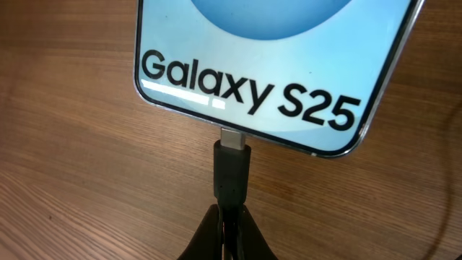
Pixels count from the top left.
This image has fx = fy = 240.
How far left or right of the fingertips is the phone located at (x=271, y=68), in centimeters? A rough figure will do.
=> 1 centimeter to the right, roughly.
